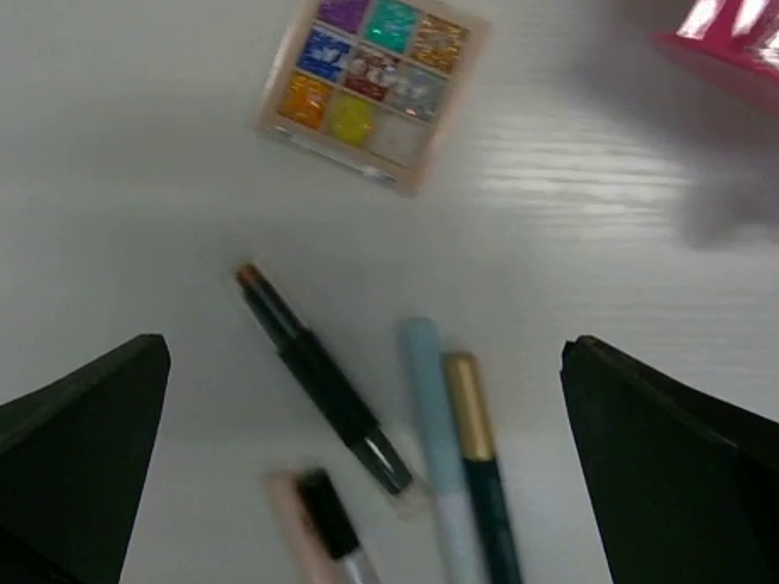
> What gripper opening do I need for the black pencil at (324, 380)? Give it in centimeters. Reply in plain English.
A gripper closing on the black pencil at (324, 380) needs an opening of about 1.7 centimeters.
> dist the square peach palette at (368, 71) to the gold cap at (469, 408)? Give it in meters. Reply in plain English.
Measured in 3D, the distance from the square peach palette at (368, 71) to the gold cap at (469, 408) is 0.135 meters.
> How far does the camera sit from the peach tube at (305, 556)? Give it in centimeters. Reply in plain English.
The peach tube at (305, 556) lies at roughly 27.5 centimeters from the camera.
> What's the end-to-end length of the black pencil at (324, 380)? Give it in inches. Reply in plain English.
Measured end to end, the black pencil at (324, 380) is approximately 4.3 inches.
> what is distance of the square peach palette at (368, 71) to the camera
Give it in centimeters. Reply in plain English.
The camera is separated from the square peach palette at (368, 71) by 25.4 centimeters.
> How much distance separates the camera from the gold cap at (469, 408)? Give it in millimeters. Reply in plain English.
From where the picture was taken, the gold cap at (469, 408) is about 257 millimeters away.
